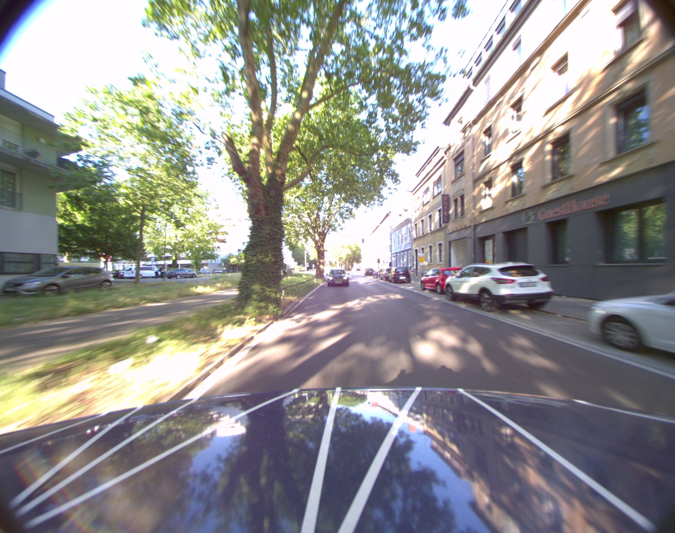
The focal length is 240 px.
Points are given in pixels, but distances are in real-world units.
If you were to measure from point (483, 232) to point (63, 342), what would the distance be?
18988 millimetres

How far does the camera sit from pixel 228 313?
280 inches

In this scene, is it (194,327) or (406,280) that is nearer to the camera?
(194,327)

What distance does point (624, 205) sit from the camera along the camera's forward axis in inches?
310

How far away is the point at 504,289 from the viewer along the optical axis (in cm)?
723

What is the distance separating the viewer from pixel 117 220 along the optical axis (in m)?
22.3

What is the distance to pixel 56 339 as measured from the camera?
4830 millimetres

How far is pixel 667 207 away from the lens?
6834 millimetres

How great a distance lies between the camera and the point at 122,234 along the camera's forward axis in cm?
2135

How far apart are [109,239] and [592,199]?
32153 mm

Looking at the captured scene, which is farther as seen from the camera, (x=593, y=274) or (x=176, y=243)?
(x=176, y=243)

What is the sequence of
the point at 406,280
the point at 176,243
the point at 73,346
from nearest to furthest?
the point at 73,346
the point at 406,280
the point at 176,243

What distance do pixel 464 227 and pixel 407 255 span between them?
1663cm

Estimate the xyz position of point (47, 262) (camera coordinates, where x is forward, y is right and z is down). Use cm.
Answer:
(1675, -2059, -48)

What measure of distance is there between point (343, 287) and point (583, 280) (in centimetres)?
1342

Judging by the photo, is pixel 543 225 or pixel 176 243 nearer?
pixel 543 225

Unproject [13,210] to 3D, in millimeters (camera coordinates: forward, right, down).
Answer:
(15064, -20662, -3704)

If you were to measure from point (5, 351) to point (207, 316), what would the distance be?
3.30 meters

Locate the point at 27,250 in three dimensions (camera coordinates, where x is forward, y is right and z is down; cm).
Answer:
(1560, -2049, -123)

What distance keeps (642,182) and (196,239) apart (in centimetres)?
5515

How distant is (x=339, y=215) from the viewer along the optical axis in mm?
32821

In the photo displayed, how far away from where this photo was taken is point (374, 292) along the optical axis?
14.6 m

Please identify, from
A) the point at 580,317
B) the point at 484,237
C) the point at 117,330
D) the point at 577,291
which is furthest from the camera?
the point at 484,237
